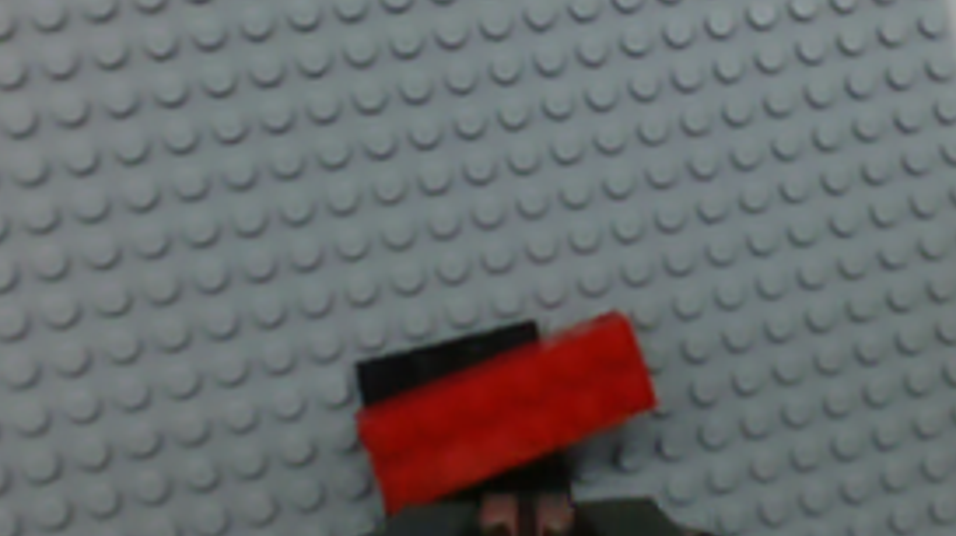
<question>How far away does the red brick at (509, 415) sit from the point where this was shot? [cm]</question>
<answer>26.2 cm</answer>
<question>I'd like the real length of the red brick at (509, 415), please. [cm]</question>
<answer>4.8 cm</answer>
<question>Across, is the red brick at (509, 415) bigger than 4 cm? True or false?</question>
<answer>false</answer>
